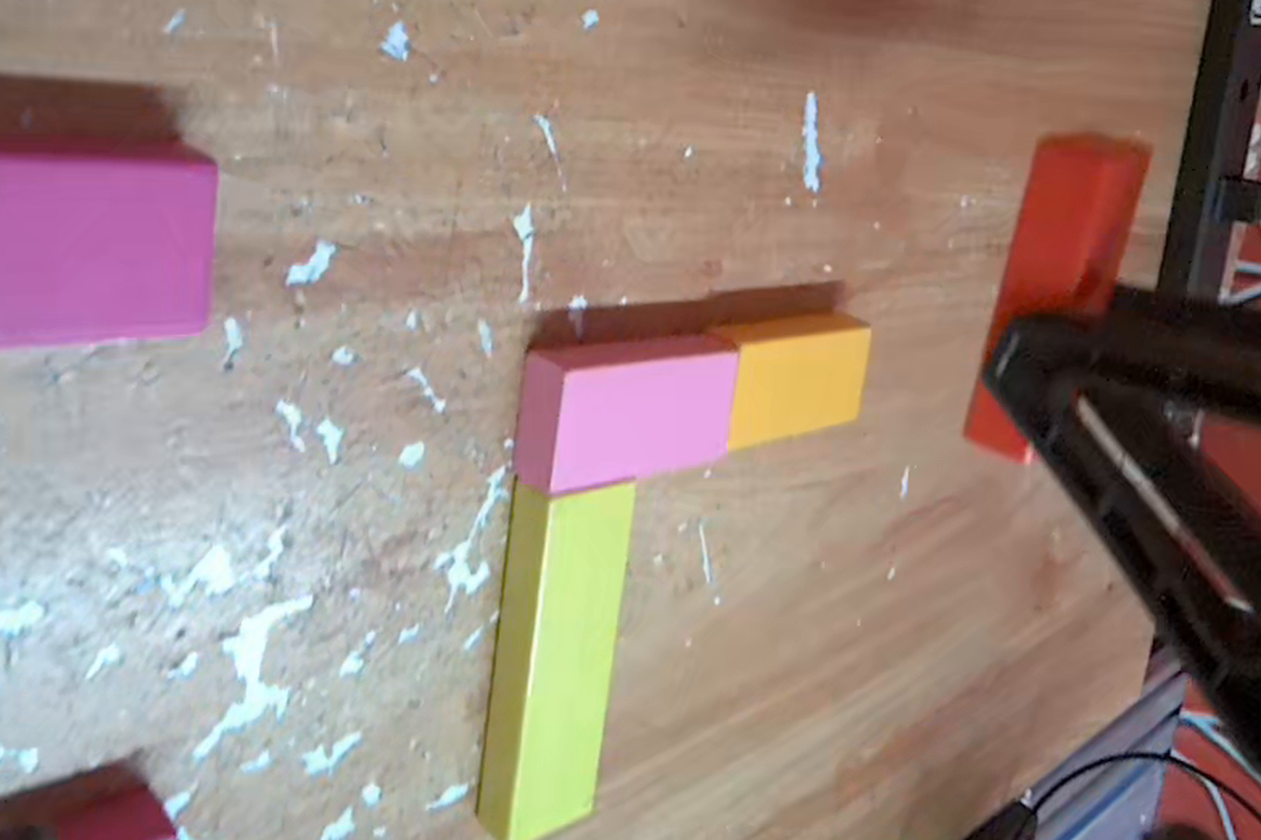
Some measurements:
The pink block at (622,407) appears at a camera distance of 25.8cm.
Width-wise, the pink block at (622,407) comes in at 3.2cm.
